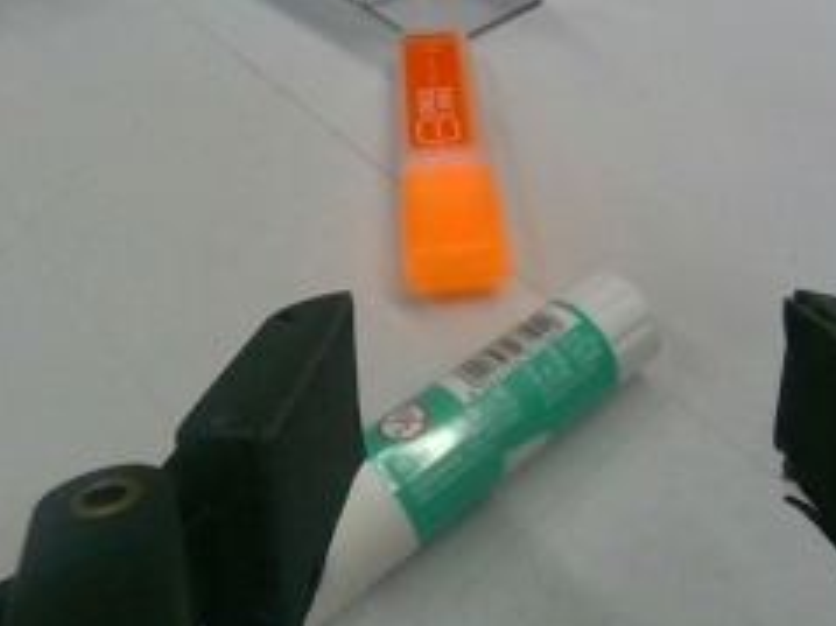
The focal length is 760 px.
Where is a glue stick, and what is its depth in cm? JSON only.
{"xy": [449, 442], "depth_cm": 14.9}
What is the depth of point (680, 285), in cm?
20.5
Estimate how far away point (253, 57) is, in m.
0.276
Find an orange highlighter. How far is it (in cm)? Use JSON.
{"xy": [456, 246], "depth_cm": 18.9}
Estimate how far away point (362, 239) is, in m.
0.216
